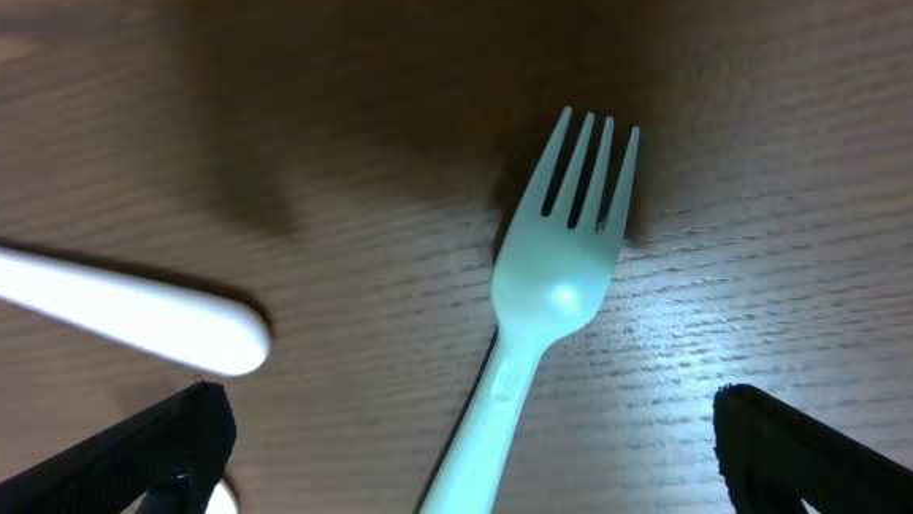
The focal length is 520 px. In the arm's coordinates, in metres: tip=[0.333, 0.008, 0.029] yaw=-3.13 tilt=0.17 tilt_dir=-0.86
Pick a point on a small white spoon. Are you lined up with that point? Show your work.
Small white spoon: pixel (189, 326)
Spot straight below the gripper: (479, 310)
Gap right in the image ≈ -0.080 m
Gap up in the image ≈ -0.008 m
Image right, in the arm's axes = (cos(yaw), sin(yaw)) = (cos(-3.13), sin(-3.13)) = (-1.000, -0.012)
Image up, in the arm's axes = (-sin(yaw), cos(yaw)) = (0.012, -1.000)
Move = gap right × image right + gap up × image up = -0.080 × (-1.000, -0.012) + (-0.008) × (0.012, -1.000) = (0.080, 0.009) m
Target = tip + move = (0.333, 0.008) + (0.080, 0.009) = (0.413, 0.017) m
Distance to move = √(0.080² + 0.009²) = 0.081 m
Lined up (within 0.02 m)? 0.081 ≥ 0.02, so no
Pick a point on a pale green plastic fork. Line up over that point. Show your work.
Pale green plastic fork: pixel (552, 276)
Spot straight below the gripper: (479, 310)
Gap right in the image ≈ 0.016 m
Gap up in the image ≈ 0.017 m
Image right, in the arm's axes = (cos(yaw), sin(yaw)) = (cos(-3.13), sin(-3.13)) = (-1.000, -0.012)
Image up, in the arm's axes = (-sin(yaw), cos(yaw)) = (0.012, -1.000)
Move = gap right × image right + gap up × image up = 0.016 × (-1.000, -0.012) + 0.017 × (0.012, -1.000) = (-0.016, -0.017) m
Target = tip + move = (0.333, 0.008) + (-0.016, -0.017) = (0.317, -0.009) m
Distance to move = √((-0.016)² + (-0.017)²) = 0.023 m
Lined up before moving (within 0.02 m)? 0.023 ≥ 0.02, so no
